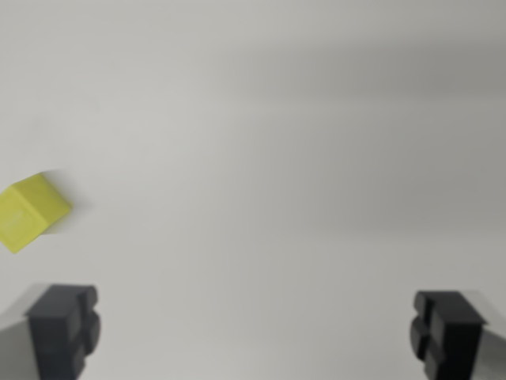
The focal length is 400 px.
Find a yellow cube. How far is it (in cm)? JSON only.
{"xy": [30, 210], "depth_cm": 40.7}
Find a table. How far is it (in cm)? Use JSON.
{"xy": [261, 158], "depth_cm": 43.9}
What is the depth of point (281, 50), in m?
0.409
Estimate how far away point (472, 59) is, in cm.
40.8
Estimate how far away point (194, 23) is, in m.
0.404
